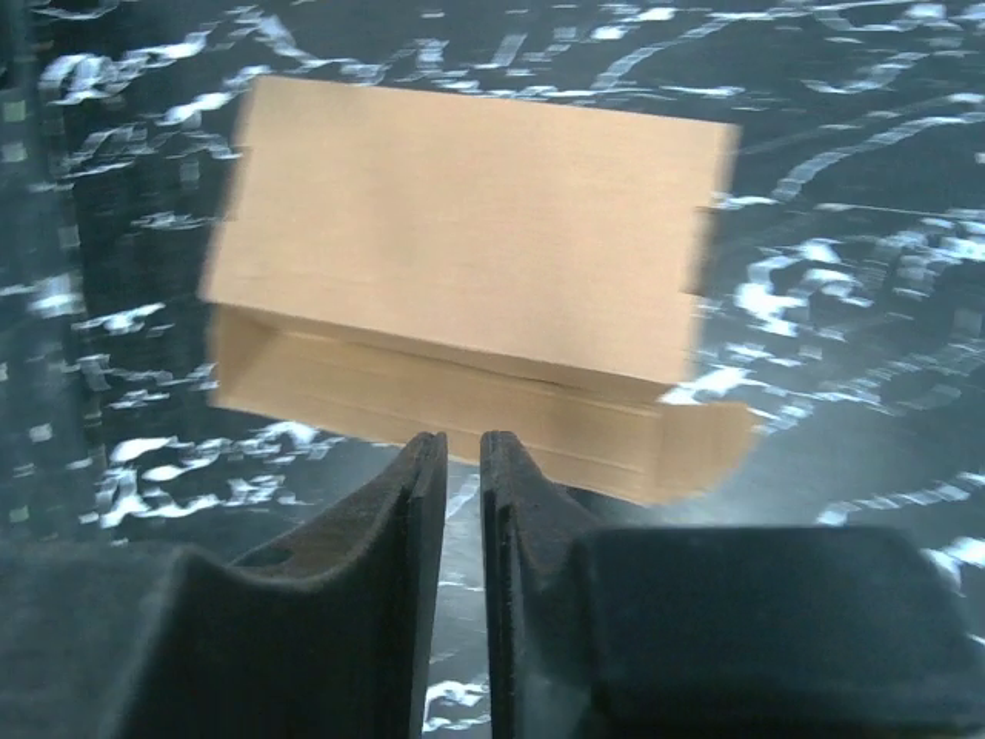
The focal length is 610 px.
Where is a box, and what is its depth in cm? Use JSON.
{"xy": [459, 265], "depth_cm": 21.3}
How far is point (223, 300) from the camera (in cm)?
22.8
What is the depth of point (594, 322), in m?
0.204
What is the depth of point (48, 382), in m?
0.305
